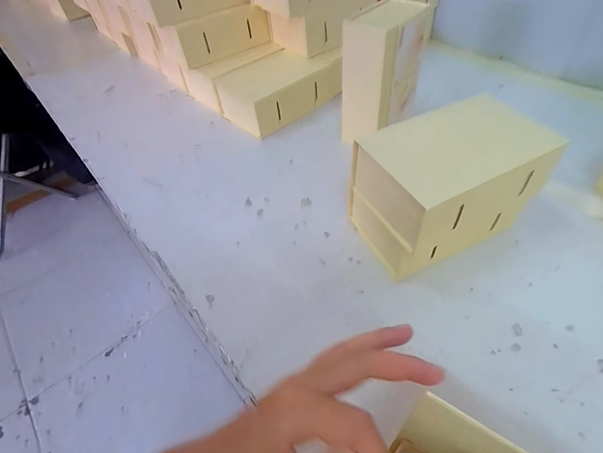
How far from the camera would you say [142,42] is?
656 millimetres

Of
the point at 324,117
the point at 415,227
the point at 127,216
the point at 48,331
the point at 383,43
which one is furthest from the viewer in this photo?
the point at 48,331

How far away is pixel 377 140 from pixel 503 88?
41.9cm

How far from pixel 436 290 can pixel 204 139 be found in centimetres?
39.6

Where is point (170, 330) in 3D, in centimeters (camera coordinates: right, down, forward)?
(-41.7, 33.2, 113.0)

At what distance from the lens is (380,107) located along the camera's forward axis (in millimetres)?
444

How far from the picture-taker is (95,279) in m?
1.26

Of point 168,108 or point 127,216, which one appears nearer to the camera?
point 127,216

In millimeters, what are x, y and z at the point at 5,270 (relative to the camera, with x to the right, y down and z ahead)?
(-1076, 162, 1333)

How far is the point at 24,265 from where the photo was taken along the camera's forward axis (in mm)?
1341

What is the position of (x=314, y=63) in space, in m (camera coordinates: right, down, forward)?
(0.022, -0.261, 0.546)

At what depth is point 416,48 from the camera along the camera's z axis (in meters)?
0.42

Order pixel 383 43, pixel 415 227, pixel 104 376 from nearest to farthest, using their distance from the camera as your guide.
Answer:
pixel 415 227
pixel 383 43
pixel 104 376

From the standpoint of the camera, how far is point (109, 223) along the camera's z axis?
1.40 meters

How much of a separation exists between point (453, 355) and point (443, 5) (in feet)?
2.30

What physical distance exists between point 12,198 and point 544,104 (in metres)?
1.88

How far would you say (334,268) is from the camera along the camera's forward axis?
360 millimetres

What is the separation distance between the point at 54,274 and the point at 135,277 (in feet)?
1.03

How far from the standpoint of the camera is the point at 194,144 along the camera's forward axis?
0.52 meters

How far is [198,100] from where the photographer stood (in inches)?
24.05

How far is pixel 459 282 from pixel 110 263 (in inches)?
50.70

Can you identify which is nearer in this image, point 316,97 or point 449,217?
point 449,217

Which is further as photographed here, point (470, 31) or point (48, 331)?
point (48, 331)
